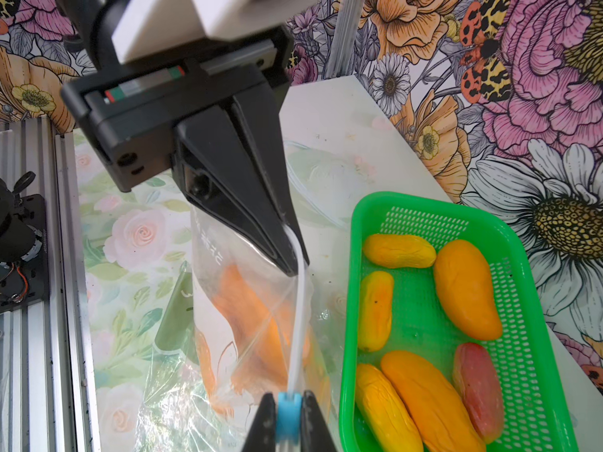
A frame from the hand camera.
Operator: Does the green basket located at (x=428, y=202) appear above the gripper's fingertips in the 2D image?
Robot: yes
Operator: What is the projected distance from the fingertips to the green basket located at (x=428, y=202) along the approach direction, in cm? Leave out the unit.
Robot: 36.2
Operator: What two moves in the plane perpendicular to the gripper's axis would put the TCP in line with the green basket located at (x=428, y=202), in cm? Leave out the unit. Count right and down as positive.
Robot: [22.8, 4.3]
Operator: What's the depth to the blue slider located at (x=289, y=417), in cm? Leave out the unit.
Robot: 8.6
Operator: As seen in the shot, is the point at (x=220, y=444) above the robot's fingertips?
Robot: no
